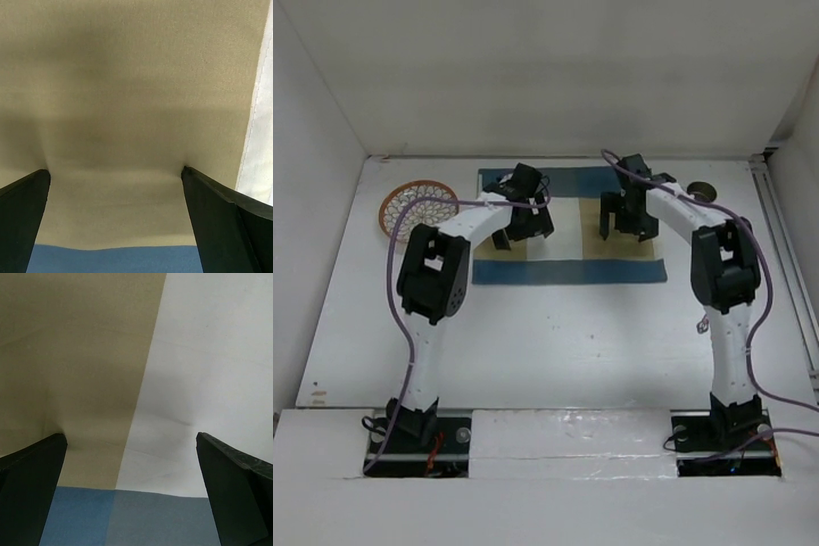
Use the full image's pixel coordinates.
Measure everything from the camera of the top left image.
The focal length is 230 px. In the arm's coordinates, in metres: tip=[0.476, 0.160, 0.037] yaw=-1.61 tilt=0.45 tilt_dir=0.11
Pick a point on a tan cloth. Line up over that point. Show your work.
Tan cloth: pixel (111, 88)
Spot straight below the gripper: (116, 169)
Gap right in the image ≈ -0.001 m
Gap up in the image ≈ 0.053 m
Image right, in the arm's axes = (cos(yaw), sin(yaw)) = (cos(-1.61), sin(-1.61)) = (-0.039, -0.999)
Image up, in the arm's axes = (-sin(yaw), cos(yaw)) = (0.999, -0.039)
Move = gap right · image right + gap up · image up = -0.001 · (-0.039, -0.999) + 0.053 · (0.999, -0.039) = (0.053, -0.001) m
Goal = tip + move = (0.476, 0.160) + (0.053, -0.001) = (0.529, 0.159) m
Length of the move = √(0.053² + (-0.001)²) = 0.053 m
Lined up before the move (within 0.02 m)? 0.053 ≥ 0.02, so no
